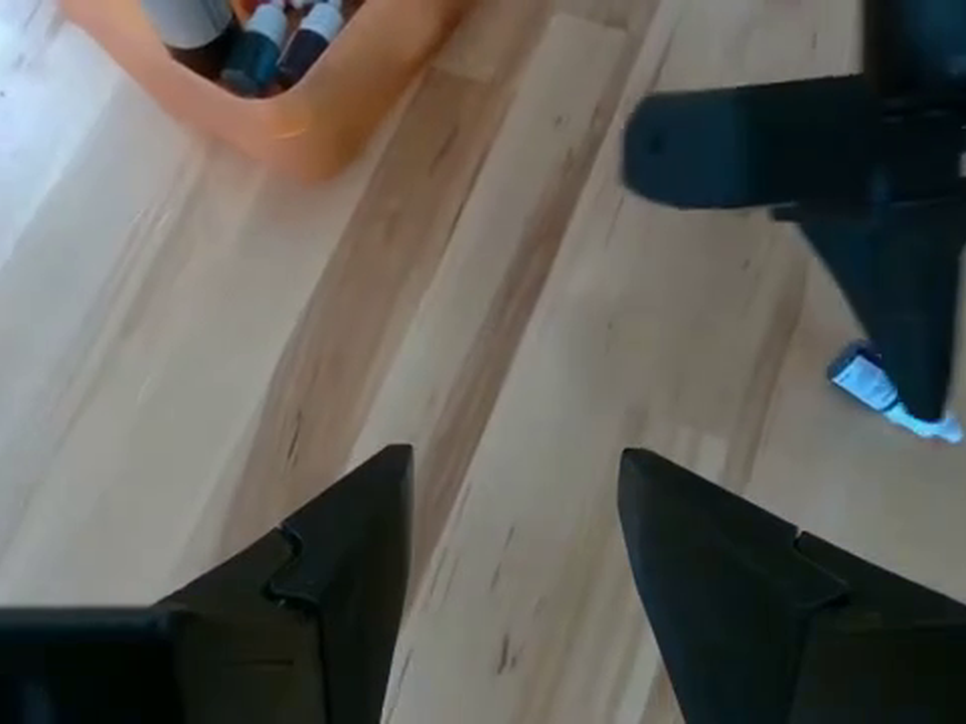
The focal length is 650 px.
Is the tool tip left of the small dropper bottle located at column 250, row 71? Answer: no
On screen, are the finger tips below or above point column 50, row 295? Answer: below
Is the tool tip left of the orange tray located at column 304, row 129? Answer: no
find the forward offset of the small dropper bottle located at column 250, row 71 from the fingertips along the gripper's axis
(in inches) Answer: 8.3in
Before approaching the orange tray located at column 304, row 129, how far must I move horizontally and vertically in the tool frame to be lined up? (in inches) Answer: left by 2.8in, up by 2.2in
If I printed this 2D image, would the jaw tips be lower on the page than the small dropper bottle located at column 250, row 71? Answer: yes
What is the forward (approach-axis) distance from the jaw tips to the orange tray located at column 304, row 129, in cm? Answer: 15.6cm
